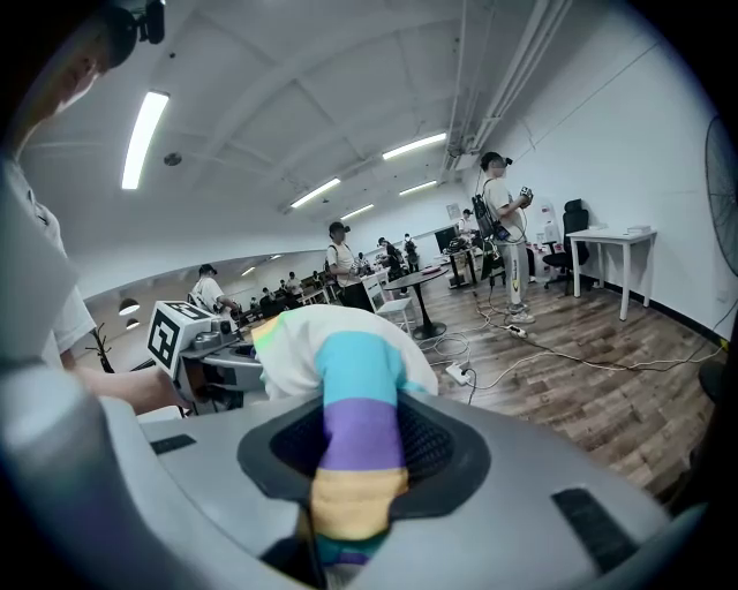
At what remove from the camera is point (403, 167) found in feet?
13.113

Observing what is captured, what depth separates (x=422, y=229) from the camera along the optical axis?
4873 millimetres

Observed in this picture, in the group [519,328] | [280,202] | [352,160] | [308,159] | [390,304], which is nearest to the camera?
[519,328]

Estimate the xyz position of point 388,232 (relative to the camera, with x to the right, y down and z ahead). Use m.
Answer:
(0.551, -2.070, 4.994)

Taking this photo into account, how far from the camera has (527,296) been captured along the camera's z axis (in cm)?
187.7

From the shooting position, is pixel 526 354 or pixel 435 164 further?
pixel 435 164

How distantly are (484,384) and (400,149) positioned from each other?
11.449 ft

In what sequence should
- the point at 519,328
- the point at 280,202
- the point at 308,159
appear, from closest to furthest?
the point at 519,328 < the point at 308,159 < the point at 280,202

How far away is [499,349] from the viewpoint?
1.288 meters

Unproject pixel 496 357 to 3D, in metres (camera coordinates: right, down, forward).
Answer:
(1.052, 0.471, 1.222)

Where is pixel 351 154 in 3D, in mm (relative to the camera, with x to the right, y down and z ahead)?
(-406, -3212, 3150)

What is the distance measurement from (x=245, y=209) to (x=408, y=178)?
4.532 metres

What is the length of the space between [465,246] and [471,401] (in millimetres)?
2710

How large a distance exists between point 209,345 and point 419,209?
5735 mm

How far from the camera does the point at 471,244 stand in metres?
2.884

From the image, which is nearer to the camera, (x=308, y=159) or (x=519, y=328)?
(x=519, y=328)

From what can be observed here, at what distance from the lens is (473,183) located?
4.008 metres

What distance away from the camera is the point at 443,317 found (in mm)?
2311

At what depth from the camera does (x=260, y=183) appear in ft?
9.742

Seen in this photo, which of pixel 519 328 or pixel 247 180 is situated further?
pixel 247 180

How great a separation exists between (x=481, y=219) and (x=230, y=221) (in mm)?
4373

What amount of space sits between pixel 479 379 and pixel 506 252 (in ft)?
3.945

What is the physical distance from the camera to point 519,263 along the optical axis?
133.4 centimetres
